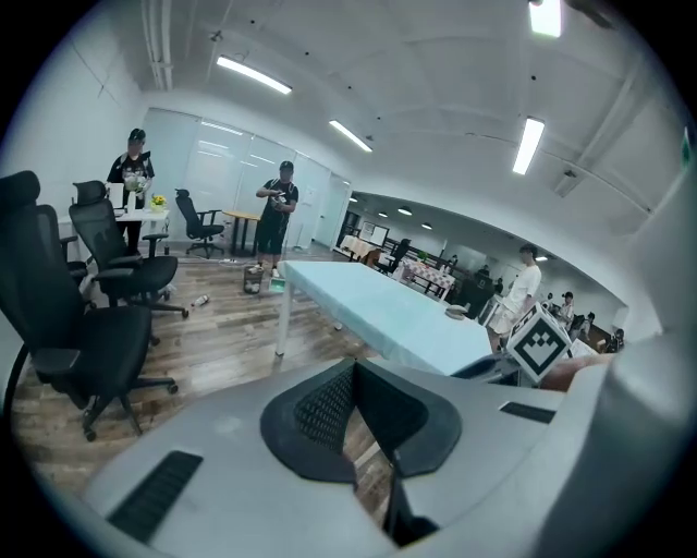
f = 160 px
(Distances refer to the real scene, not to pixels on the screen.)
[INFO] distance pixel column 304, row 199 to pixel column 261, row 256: 2.40 m
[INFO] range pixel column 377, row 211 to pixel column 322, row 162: 2.89 m
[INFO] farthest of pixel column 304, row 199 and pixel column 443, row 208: pixel column 304, row 199
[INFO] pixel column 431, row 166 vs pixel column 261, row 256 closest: pixel column 261, row 256
